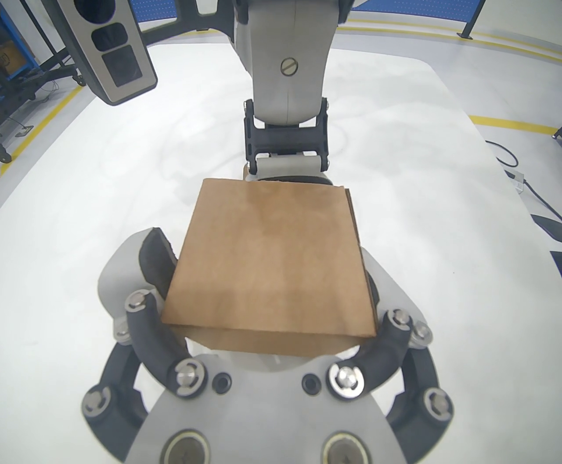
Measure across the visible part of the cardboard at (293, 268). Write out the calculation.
True size ≈ 8.3 cm
Edges: (178, 260), (365, 274)
Size in the image = √((365 - 178)² + (274 - 260)²) = 188 px
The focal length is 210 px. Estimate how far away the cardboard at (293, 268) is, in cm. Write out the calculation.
Depth = focal length × true size / size in the image = 210 × 8.3 / 188 = 9.3 cm
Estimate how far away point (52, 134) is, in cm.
136.9
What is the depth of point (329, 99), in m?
0.315
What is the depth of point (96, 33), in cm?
9.2
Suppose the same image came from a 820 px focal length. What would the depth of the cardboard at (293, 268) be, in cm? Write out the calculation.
Depth = focal length × true size / size in the image = 820 × 8.3 / 188 = 36.2 cm
